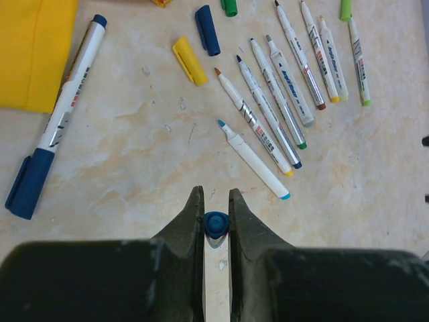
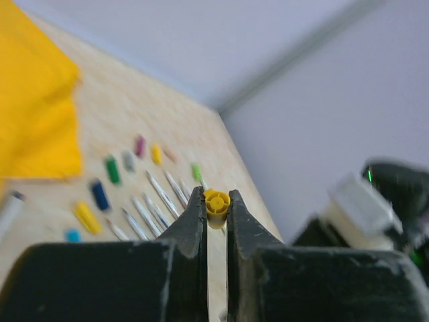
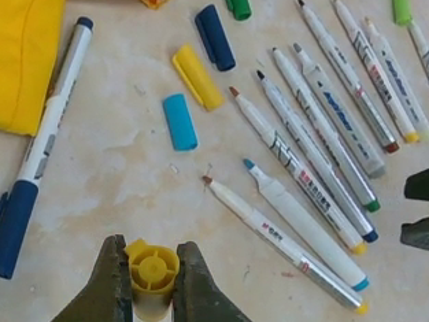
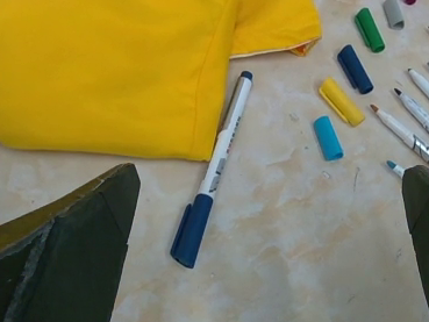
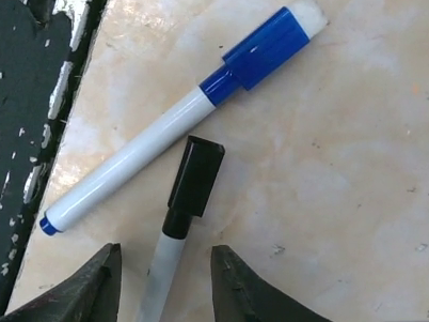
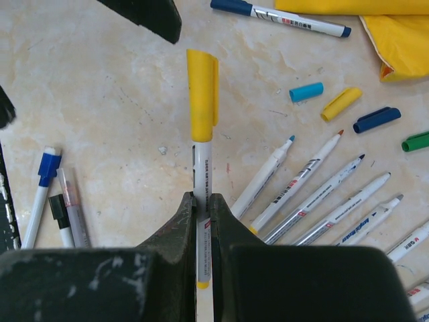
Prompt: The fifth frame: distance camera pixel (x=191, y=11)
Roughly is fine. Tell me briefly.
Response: Approximately 13 cm.

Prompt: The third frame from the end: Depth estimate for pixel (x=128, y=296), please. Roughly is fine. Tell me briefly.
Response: Approximately 25 cm.

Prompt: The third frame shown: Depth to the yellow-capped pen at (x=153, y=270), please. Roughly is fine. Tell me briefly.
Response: That's 12 cm.

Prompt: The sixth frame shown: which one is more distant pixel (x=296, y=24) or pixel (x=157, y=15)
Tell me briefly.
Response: The more distant is pixel (x=296, y=24).

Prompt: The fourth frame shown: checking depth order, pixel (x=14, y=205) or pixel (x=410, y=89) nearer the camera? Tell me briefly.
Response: pixel (x=14, y=205)

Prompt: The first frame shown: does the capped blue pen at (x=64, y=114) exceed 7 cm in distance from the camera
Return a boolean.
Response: True

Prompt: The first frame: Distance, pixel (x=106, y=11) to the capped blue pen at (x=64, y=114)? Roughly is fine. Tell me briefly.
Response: Just about 9 cm.

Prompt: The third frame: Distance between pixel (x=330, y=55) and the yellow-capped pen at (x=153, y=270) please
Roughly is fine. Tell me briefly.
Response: It's about 33 cm.

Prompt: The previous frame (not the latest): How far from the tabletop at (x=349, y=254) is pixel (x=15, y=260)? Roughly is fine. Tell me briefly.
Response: About 12 cm apart.

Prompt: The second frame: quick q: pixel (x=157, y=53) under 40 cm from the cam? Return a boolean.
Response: False

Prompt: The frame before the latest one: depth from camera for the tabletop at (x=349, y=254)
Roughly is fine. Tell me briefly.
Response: Looks like 15 cm.

